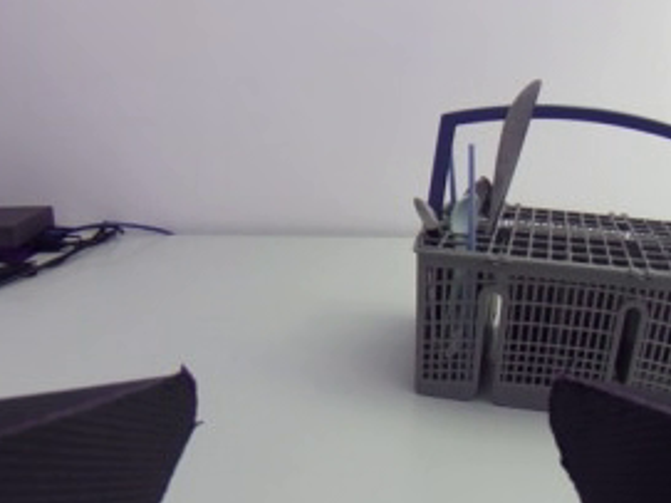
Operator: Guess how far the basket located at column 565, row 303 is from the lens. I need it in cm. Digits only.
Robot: 35.7
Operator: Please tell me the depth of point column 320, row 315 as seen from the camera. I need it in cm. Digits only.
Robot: 56.3
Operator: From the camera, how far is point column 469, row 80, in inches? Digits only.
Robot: 28.9
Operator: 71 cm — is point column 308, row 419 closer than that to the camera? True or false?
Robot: true
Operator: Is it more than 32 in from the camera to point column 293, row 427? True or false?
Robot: false
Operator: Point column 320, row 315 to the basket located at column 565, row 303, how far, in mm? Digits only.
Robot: 269
